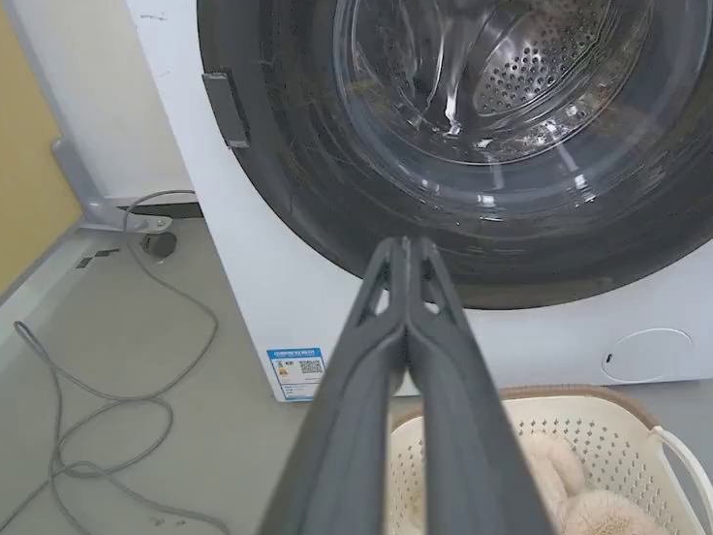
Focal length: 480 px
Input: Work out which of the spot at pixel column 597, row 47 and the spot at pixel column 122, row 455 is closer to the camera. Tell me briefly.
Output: Looks like the spot at pixel column 597, row 47.
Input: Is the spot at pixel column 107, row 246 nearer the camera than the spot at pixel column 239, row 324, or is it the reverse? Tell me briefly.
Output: Looks like the spot at pixel column 239, row 324.
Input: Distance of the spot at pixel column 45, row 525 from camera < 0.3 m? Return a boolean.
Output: False
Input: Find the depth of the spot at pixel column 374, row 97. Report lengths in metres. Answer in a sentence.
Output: The spot at pixel column 374, row 97 sits about 0.425 m away.
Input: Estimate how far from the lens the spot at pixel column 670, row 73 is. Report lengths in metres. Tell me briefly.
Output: 0.365 m or so.
